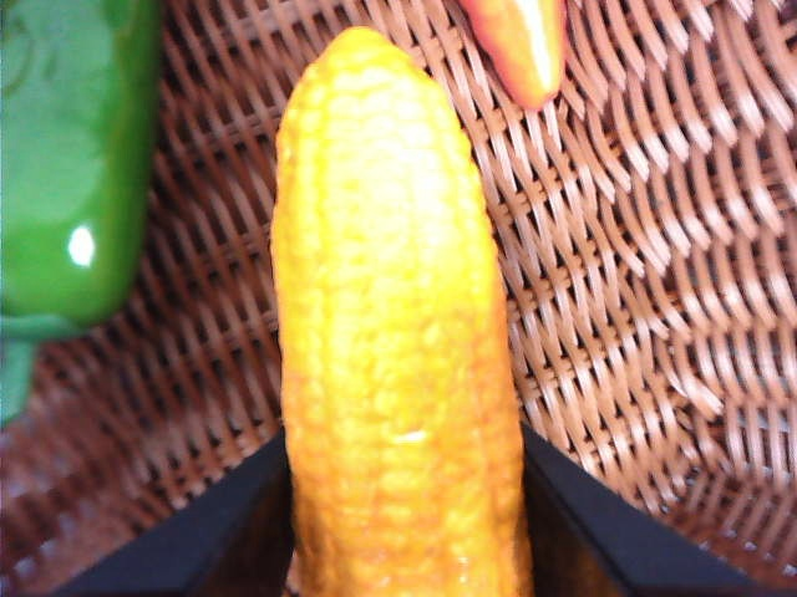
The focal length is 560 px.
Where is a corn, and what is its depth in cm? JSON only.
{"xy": [391, 348], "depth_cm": 8.5}
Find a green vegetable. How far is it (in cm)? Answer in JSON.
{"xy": [62, 163], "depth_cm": 10.6}
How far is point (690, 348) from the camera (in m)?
0.148
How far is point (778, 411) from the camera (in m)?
0.136
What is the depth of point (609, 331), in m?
0.153
